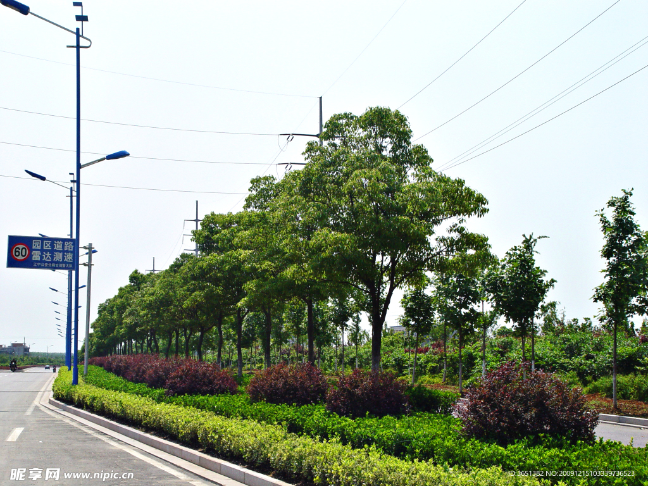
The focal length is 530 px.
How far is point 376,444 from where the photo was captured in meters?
7.55

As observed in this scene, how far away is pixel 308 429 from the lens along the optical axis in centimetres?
870

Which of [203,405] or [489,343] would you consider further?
[489,343]

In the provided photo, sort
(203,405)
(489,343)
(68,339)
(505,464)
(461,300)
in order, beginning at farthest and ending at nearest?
(68,339), (489,343), (461,300), (203,405), (505,464)

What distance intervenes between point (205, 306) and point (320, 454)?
21.0 meters

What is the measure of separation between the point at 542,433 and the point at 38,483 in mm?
6982

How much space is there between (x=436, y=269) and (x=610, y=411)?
7.33 meters

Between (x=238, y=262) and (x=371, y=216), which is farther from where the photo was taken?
(x=238, y=262)

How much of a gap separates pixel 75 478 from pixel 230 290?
16717 millimetres

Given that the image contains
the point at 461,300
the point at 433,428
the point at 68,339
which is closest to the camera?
the point at 433,428

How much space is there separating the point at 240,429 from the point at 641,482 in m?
5.80

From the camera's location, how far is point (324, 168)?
13914mm

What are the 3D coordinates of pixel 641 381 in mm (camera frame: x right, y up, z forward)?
(10608, -4622, 17781)

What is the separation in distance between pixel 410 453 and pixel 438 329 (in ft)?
105

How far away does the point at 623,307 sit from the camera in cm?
1645

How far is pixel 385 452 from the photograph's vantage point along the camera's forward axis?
24.2 ft

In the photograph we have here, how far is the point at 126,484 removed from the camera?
7316 millimetres

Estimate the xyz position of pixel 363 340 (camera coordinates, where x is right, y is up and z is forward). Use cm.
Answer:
(310, -762, 4175)

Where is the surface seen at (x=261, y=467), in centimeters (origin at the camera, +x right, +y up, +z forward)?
(-95, -341, 808)

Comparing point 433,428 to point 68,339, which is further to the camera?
point 68,339

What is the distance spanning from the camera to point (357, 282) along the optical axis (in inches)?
578

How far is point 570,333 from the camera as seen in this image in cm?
2861

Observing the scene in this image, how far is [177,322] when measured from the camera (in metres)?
34.5
